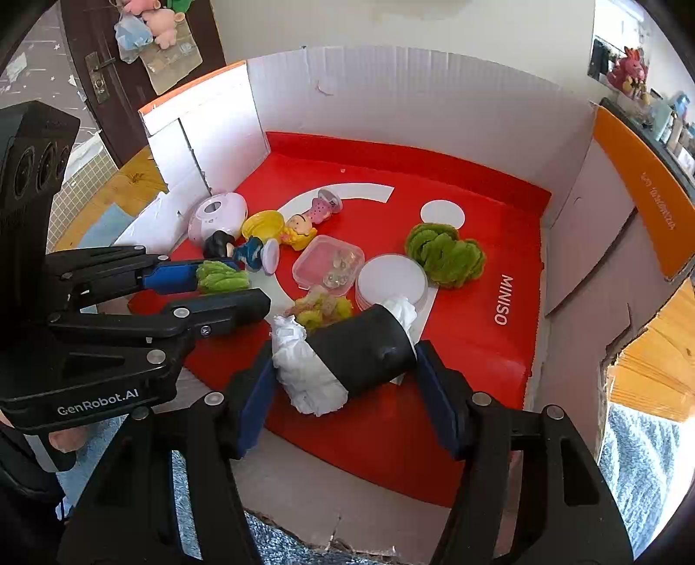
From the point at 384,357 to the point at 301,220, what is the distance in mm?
98

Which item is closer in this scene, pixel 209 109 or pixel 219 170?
pixel 209 109

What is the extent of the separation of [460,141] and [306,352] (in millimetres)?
169

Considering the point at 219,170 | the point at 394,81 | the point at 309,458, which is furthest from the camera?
the point at 219,170

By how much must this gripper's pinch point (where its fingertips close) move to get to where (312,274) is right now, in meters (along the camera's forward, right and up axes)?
(0.016, -0.019, 0.038)

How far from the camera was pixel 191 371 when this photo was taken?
0.124 metres

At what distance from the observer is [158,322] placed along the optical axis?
0.082 meters

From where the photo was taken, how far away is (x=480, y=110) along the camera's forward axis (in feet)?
0.443

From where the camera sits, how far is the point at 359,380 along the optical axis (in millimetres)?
99

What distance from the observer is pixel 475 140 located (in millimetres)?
153

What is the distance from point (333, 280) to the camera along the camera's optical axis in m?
0.142

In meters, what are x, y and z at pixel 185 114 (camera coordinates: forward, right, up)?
(0.146, -0.119, 0.122)

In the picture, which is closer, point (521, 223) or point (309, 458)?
point (309, 458)

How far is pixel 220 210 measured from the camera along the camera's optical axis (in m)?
0.170

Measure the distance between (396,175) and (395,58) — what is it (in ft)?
0.314

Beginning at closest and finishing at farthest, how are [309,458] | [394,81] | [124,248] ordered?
[309,458], [124,248], [394,81]

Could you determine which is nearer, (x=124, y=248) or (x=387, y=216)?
(x=124, y=248)

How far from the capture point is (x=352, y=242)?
0.561 feet

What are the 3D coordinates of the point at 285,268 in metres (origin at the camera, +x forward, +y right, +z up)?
(0.163, -0.037, 0.006)

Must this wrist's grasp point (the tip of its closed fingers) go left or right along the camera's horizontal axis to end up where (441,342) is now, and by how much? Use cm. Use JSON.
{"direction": "right", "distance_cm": 4.7}

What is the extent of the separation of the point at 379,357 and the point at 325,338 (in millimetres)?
23

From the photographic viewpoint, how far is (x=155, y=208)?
15.9 centimetres

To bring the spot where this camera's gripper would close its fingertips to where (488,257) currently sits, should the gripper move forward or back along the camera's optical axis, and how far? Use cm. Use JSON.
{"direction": "forward", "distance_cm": 2.3}

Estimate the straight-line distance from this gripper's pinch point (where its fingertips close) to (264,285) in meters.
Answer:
0.065

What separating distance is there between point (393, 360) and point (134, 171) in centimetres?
50.2

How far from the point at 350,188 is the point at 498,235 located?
117 millimetres

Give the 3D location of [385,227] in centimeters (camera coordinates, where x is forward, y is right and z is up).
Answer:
(17.6, 2.7, 3.4)
